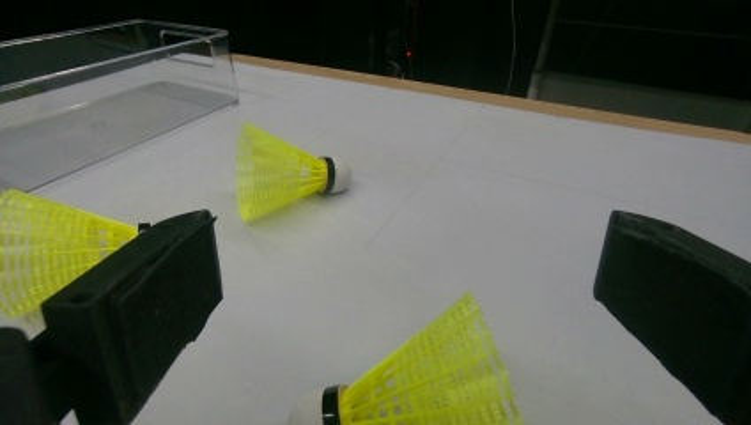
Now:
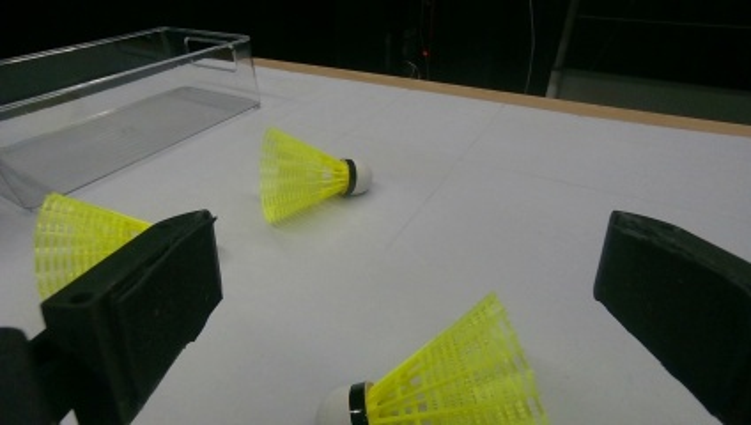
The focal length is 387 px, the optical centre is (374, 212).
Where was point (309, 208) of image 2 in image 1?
[286, 206]
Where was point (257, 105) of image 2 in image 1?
[236, 101]
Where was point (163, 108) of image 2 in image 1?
[137, 103]
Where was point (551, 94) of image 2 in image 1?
[532, 96]
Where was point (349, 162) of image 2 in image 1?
[328, 160]
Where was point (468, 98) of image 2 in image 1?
[449, 98]
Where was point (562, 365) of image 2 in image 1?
[539, 365]
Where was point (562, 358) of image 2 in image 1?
[539, 358]
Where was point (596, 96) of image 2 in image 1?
[575, 99]
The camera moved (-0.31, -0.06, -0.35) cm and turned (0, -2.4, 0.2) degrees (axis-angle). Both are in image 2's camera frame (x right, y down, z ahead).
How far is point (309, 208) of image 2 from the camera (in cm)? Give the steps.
Match in image 1: (286, 206)
Lens distortion: small
Corrected for the turn = (286, 206) rotated by (0, 2.4, -0.2) degrees = (303, 206)
Shift in x = 303 - 309 = -6 px, too small to triangulate
Depth ≈ 28.1 cm
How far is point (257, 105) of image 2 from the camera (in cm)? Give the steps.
Match in image 1: (236, 101)
Lens distortion: small
Corrected for the turn = (236, 101) rotated by (0, 2.4, -0.2) degrees = (254, 103)
Shift in x = 254 - 257 = -3 px, too small to triangulate
Depth ≈ 44.8 cm
